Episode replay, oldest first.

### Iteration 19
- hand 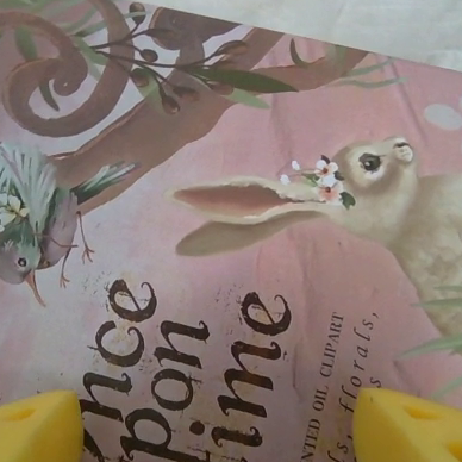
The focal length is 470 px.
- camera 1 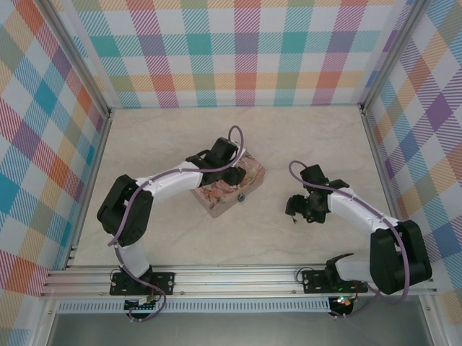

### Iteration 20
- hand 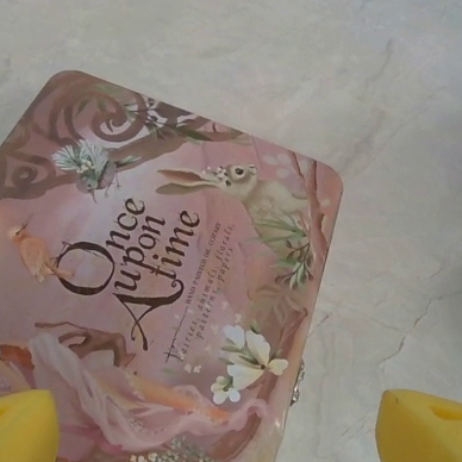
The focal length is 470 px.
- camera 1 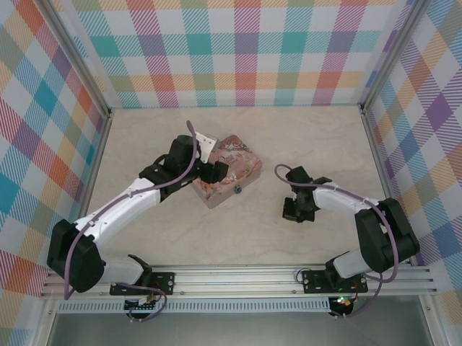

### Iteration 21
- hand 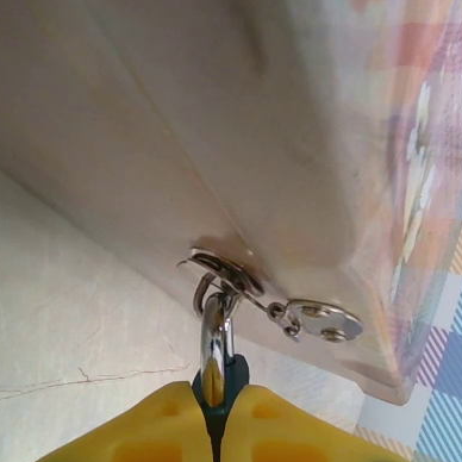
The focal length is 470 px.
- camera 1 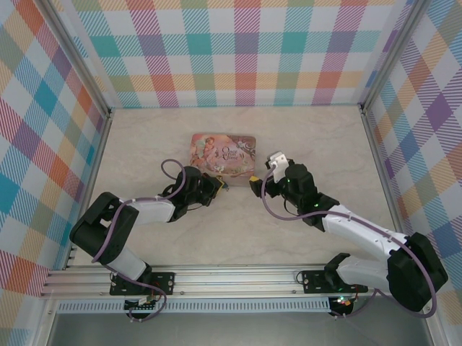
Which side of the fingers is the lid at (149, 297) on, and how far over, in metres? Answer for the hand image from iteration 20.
Left 0.030 m
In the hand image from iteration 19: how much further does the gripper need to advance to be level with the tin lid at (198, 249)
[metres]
About 0.021 m
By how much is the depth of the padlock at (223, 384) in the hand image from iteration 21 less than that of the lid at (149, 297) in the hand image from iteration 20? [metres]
0.131 m
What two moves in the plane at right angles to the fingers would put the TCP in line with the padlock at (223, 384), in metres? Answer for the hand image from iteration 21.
Right 0.001 m and up 0.010 m
